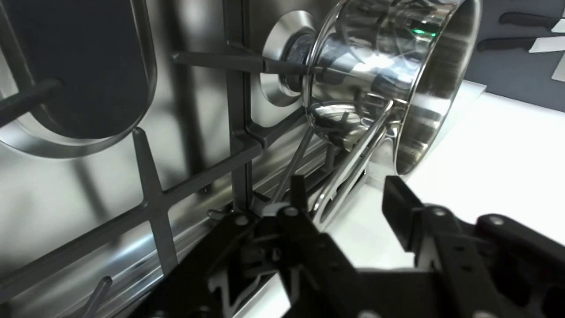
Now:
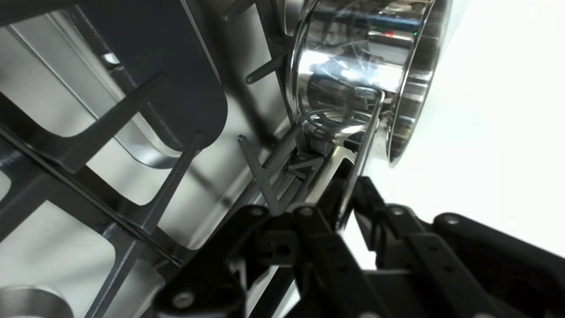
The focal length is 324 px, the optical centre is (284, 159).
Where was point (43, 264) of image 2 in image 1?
out of view
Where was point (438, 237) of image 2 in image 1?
on the gripper
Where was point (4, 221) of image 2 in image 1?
out of view
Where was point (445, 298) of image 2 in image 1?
on the gripper
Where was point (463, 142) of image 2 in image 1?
hidden
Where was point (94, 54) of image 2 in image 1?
out of view
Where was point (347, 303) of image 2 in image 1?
on the gripper
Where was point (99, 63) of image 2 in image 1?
out of view
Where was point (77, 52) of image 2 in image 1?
out of view
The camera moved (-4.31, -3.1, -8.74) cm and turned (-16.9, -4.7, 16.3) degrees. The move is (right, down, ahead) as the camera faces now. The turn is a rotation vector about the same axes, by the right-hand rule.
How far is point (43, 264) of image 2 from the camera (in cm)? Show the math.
Match in image 1: out of view, so can't triangulate
Depth ≈ 23.7 cm
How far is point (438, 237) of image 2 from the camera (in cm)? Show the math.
Match in image 1: it moves with the camera, so can't triangulate
Depth ≈ 10.2 cm
